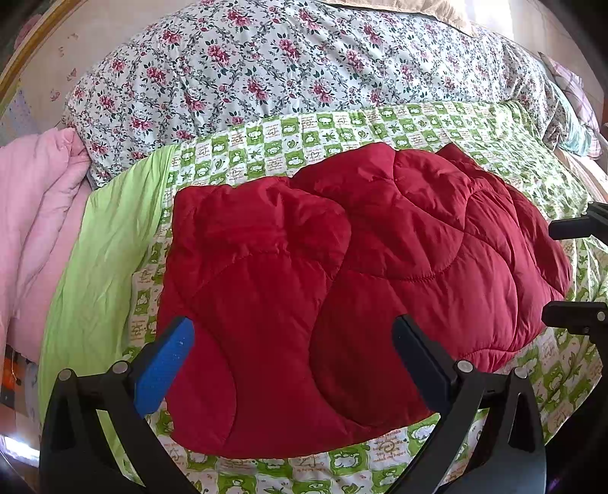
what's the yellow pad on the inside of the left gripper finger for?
that pad is blue, not yellow; it's probably for gripping

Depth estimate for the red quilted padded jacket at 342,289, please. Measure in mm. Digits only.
175

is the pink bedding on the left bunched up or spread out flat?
bunched up

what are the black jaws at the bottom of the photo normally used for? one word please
gripping

